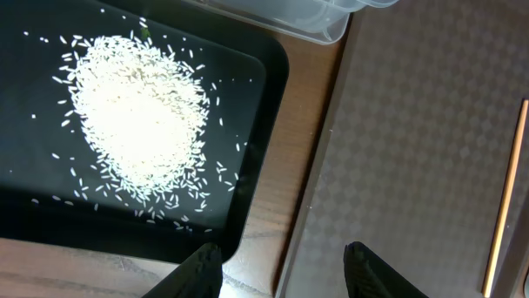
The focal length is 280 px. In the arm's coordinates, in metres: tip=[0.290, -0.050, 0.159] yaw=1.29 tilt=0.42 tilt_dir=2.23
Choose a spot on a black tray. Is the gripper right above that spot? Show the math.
Black tray: pixel (242, 56)
Spot straight below the gripper: (232, 173)
Gap right in the picture ≈ 0.008 m
Gap up in the picture ≈ 0.101 m
Picture right, in the arm's axes = (cos(yaw), sin(yaw)) = (cos(1.29), sin(1.29)) = (0.277, 0.961)
Picture up, in the arm's axes = (-sin(yaw), cos(yaw)) = (-0.961, 0.277)
Move = gap right * picture right + gap up * picture up = 0.008 * (0.277, 0.961) + 0.101 * (-0.961, 0.277) = (-0.095, 0.036) m
Target = tip + move = (0.290, -0.050) + (-0.095, 0.036) = (0.195, -0.014) m
Length of the move = sqrt((-0.095)^2 + 0.036^2) = 0.102 m
Lined up (within 0.02 m)? 0.102 >= 0.02, so no
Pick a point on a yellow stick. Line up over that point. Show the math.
Yellow stick: pixel (515, 153)
Spot straight below the gripper: (232, 173)
Gap right in the picture ≈ 0.329 m
Gap up in the picture ≈ 0.014 m
Picture right, in the arm's axes = (cos(yaw), sin(yaw)) = (cos(1.29), sin(1.29)) = (0.277, 0.961)
Picture up, in the arm's axes = (-sin(yaw), cos(yaw)) = (-0.961, 0.277)
Move = gap right * picture right + gap up * picture up = 0.329 * (0.277, 0.961) + 0.014 * (-0.961, 0.277) = (0.078, 0.320) m
Target = tip + move = (0.290, -0.050) + (0.078, 0.320) = (0.368, 0.270) m
Length of the move = sqrt(0.078^2 + 0.320^2) = 0.329 m
Lined up to begin with (within 0.02 m)? 0.329 >= 0.02, so no
